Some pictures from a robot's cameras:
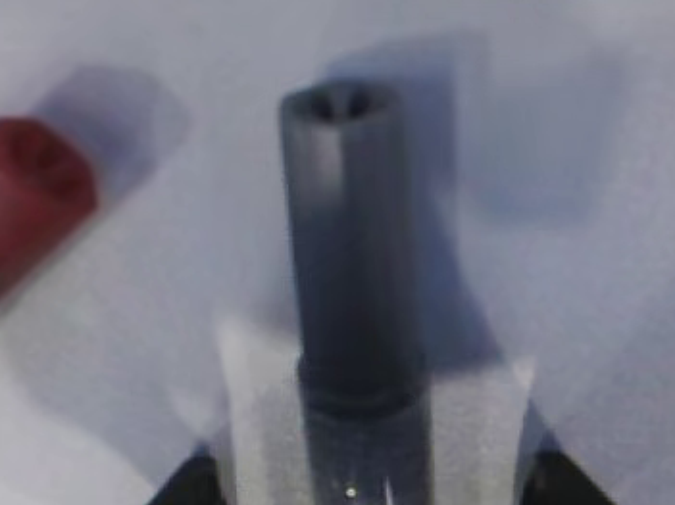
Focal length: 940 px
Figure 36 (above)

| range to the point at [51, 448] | 12cm |
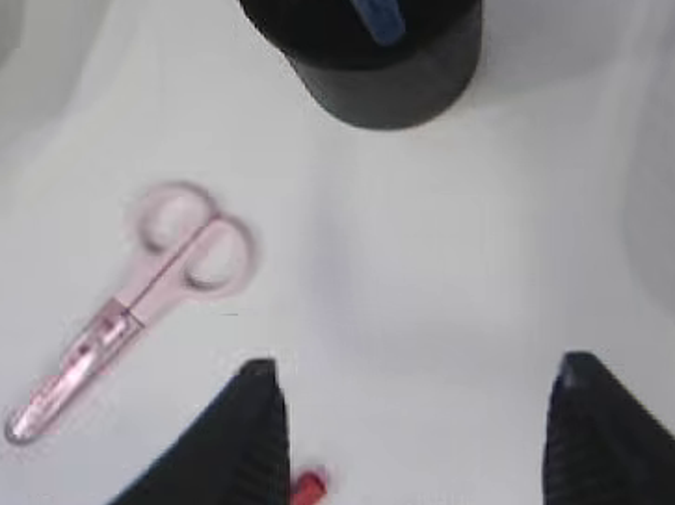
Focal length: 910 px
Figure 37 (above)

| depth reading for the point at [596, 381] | 11cm |
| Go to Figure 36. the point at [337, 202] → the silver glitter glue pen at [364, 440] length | 3cm |
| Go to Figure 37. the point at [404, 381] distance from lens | 37cm |
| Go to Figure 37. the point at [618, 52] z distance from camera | 37cm |
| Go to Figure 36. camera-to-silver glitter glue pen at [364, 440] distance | 10cm |
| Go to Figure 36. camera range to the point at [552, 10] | 9cm |
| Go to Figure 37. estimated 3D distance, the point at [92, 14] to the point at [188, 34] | 4cm |
